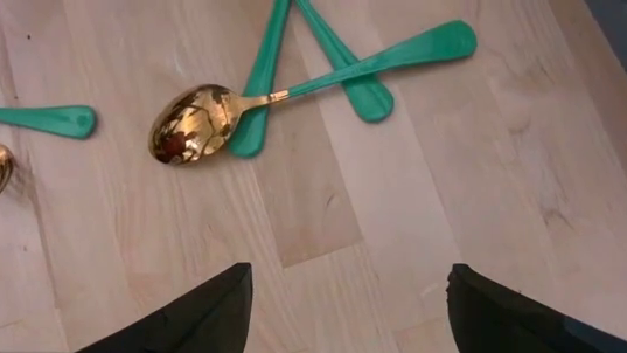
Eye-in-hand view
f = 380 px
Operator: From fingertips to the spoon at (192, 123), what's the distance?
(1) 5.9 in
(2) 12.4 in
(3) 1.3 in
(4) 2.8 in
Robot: 1
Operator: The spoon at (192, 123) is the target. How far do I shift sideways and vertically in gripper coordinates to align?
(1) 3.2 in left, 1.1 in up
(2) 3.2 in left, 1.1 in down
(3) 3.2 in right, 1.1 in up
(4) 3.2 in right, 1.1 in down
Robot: 1
